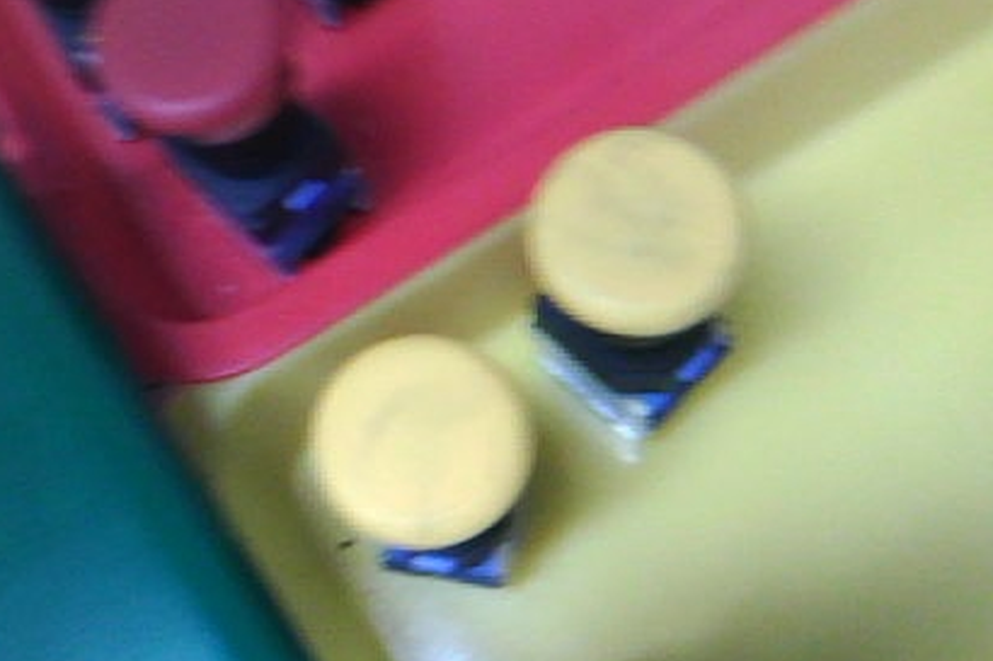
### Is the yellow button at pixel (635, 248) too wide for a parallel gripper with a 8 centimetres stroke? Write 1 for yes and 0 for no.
0

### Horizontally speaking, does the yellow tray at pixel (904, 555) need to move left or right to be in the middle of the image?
Left.

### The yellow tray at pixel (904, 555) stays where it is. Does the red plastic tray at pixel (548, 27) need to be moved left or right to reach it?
Right.

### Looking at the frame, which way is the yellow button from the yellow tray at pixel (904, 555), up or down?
Up.

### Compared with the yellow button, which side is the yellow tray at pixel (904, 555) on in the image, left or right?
Right.

